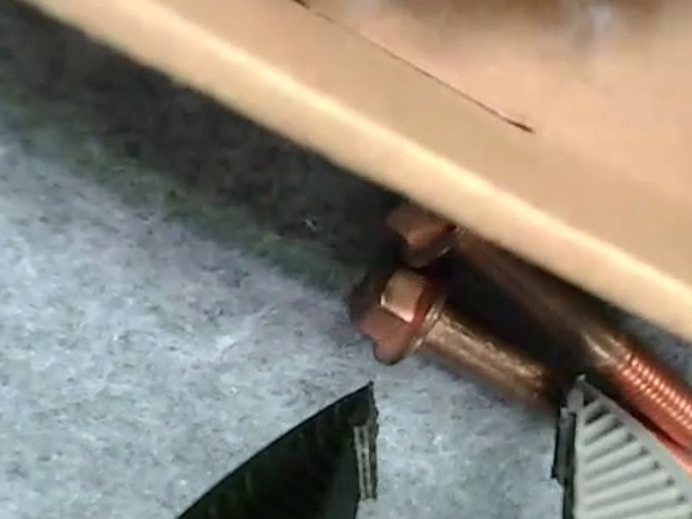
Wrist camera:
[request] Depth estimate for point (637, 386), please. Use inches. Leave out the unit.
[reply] 4.2
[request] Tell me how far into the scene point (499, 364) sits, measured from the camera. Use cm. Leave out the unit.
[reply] 10.9
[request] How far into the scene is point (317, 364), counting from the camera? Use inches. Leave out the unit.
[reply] 4.6
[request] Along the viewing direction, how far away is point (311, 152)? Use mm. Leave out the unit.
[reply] 103
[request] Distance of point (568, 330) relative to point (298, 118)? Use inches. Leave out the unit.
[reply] 2.7
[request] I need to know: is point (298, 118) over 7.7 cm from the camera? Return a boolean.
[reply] false
